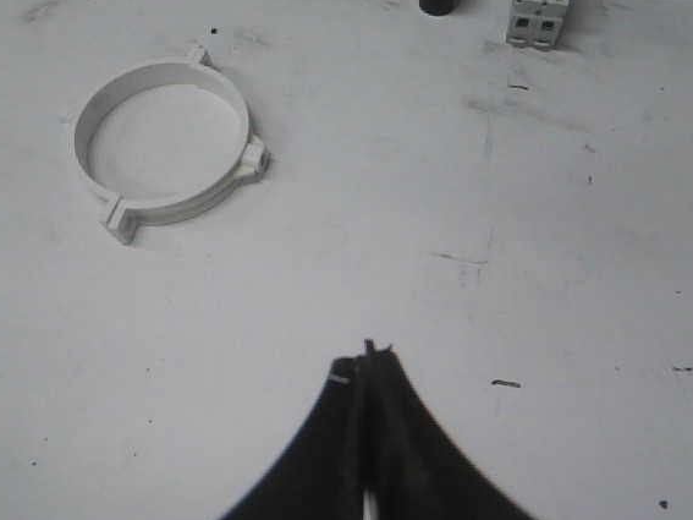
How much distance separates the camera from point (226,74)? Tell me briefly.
The camera sees point (226,74) at a depth of 444 mm.

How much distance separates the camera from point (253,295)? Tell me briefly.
The camera sees point (253,295) at a depth of 365 mm.

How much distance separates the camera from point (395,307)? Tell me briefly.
The camera sees point (395,307) at a depth of 358 mm.

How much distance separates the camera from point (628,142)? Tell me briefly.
The camera sees point (628,142) at a depth of 401 mm.

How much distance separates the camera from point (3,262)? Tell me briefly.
The camera sees point (3,262) at a depth of 381 mm.

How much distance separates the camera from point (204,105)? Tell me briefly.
The camera sees point (204,105) at a depth of 431 mm.

